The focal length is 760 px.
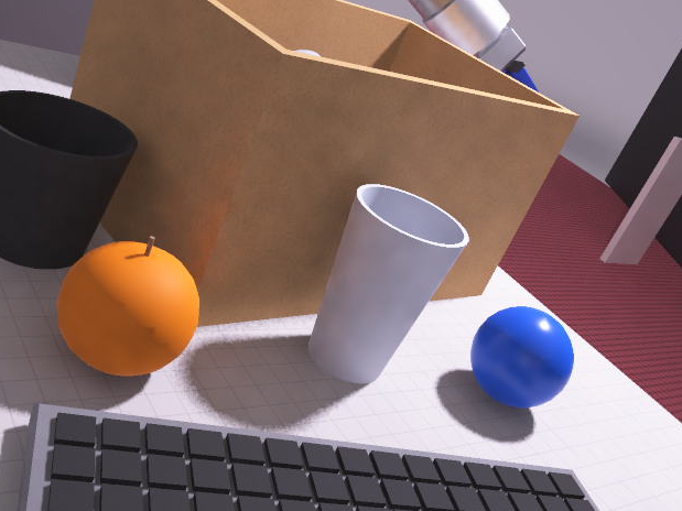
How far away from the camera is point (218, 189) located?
1.364 ft

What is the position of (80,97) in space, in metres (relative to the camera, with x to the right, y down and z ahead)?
(-0.180, -0.109, 0.527)

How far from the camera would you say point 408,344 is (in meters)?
0.53

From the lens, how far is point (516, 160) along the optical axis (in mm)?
566

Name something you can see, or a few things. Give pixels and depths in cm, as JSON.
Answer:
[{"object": "ball", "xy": [521, 357], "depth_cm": 47.2}, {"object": "cup", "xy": [381, 280], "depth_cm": 42.4}]

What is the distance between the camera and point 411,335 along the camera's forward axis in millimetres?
544

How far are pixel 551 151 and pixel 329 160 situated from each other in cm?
22.8

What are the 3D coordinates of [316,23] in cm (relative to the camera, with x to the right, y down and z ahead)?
(-2.0, -19.1, 62.6)

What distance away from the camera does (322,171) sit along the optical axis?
1.447 feet

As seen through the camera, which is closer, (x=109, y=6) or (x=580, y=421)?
(x=109, y=6)

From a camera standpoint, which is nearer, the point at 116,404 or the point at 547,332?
the point at 116,404

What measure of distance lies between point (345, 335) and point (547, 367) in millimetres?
130

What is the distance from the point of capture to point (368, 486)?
0.36 metres

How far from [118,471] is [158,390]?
0.08 m

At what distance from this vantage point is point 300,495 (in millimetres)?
338

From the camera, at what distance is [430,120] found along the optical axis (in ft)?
1.56

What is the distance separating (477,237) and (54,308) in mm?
322

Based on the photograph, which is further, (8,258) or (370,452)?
(8,258)
